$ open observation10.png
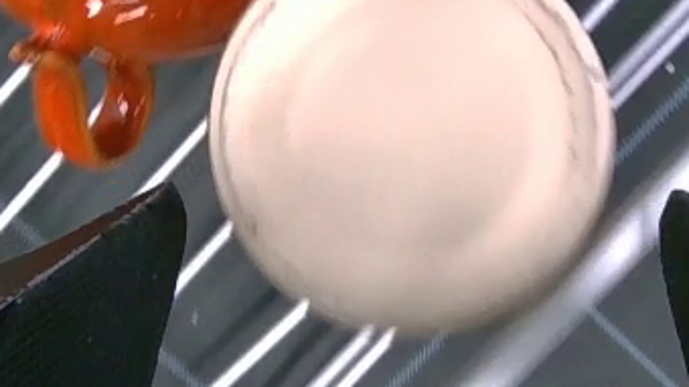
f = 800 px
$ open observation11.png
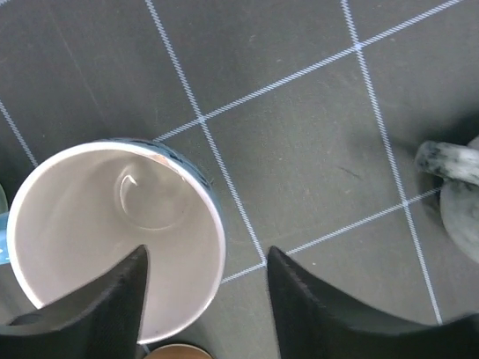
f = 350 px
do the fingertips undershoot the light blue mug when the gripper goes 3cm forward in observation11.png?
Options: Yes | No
Yes

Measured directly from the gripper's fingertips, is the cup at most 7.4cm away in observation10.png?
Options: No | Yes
Yes

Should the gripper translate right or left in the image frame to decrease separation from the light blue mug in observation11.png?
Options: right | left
left

